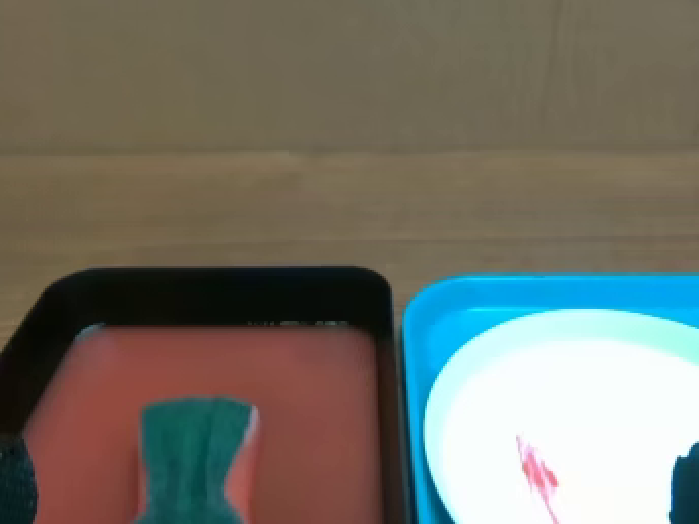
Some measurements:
After mirroring the image left-to-right, is the white plate at column 600, row 386 on the right or left side?
left

If the photo were flipped vertically, which side would the white plate at column 600, row 386 be on, left or right?
right

